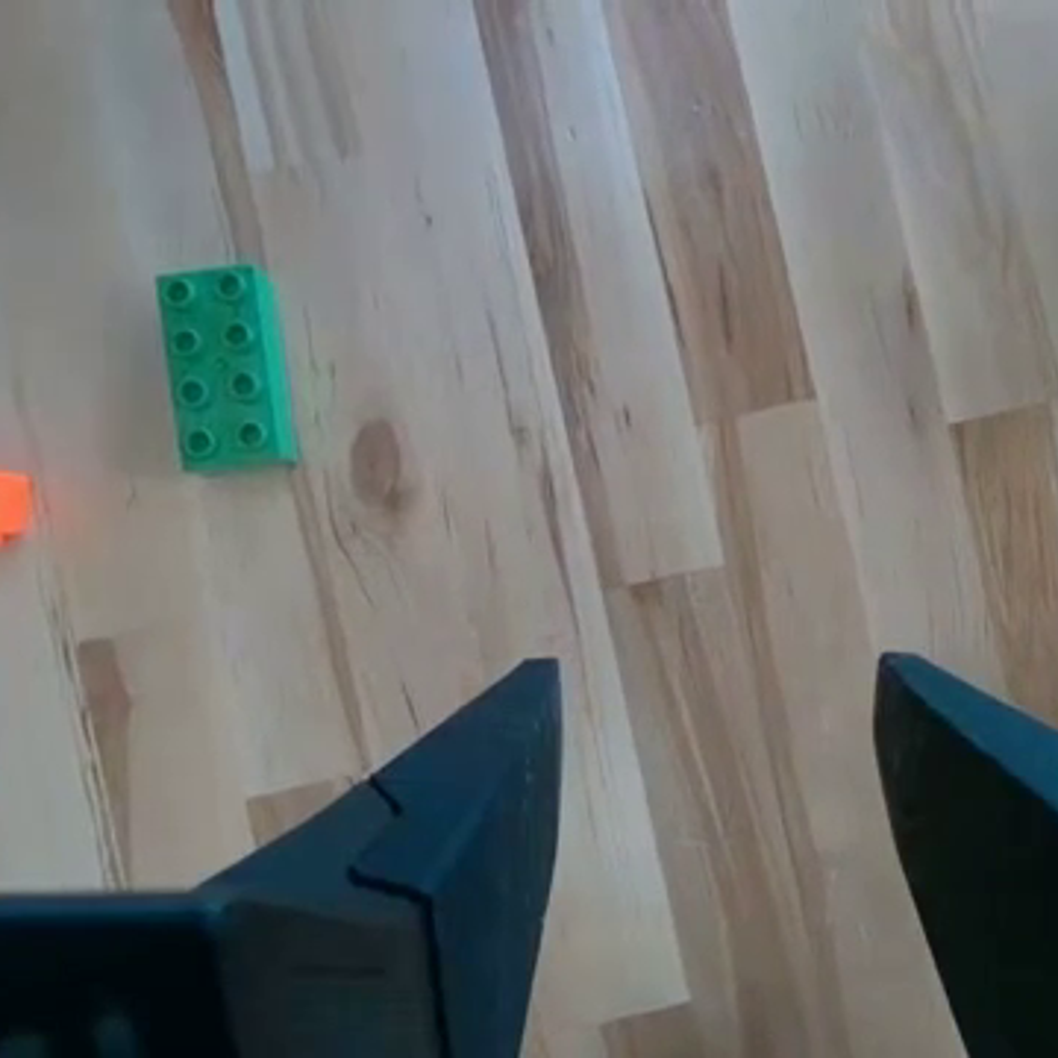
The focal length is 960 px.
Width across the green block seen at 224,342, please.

Roughly 4cm.

